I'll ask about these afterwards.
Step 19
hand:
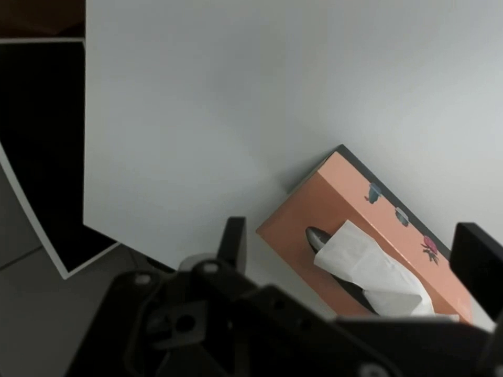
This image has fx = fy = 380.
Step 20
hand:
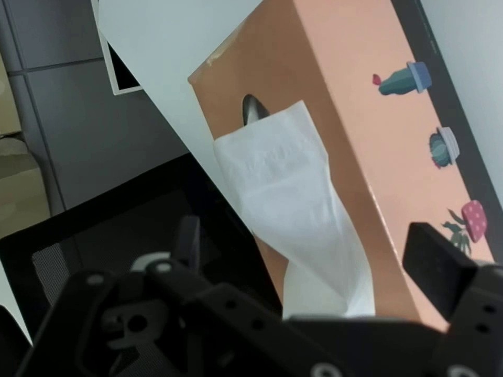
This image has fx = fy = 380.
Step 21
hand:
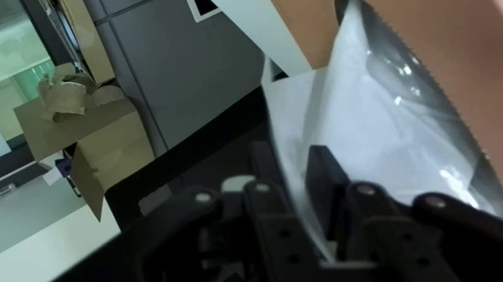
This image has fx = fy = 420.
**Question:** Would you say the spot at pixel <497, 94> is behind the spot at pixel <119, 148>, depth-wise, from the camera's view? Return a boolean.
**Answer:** false

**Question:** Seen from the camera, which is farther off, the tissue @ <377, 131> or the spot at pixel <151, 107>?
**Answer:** the spot at pixel <151, 107>

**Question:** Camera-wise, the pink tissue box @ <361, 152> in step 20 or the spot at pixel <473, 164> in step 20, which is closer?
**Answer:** the pink tissue box @ <361, 152> in step 20

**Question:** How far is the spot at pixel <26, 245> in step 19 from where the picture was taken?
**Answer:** approx. 51 inches

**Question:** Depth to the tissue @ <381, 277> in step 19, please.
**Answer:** approx. 14 inches

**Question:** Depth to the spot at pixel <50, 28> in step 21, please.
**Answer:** approx. 62 inches

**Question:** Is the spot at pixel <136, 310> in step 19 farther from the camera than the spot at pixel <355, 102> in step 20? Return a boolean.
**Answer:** false

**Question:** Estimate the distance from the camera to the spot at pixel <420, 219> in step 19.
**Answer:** approx. 19 inches

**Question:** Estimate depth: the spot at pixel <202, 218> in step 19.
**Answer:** approx. 26 inches

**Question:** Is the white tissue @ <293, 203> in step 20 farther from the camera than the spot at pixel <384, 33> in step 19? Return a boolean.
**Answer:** false

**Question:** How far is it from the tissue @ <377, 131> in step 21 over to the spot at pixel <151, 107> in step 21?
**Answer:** approx. 51 inches

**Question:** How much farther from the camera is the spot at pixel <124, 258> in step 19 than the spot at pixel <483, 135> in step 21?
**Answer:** 56 inches

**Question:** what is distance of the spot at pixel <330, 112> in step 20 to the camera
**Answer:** approx. 8 inches

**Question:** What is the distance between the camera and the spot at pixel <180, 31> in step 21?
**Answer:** approx. 53 inches

